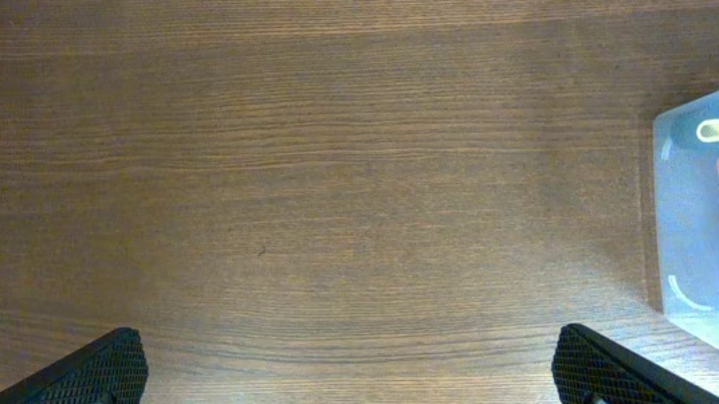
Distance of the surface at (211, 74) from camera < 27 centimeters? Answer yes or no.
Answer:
no
